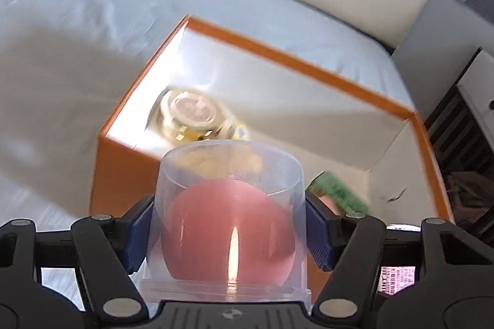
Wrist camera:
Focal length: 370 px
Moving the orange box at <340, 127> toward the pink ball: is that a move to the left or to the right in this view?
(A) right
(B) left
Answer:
B
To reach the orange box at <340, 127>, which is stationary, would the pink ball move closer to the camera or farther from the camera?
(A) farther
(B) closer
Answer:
A
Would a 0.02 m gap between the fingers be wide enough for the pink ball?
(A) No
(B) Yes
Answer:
A
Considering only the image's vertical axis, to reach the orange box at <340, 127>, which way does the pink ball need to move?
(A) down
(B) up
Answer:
B
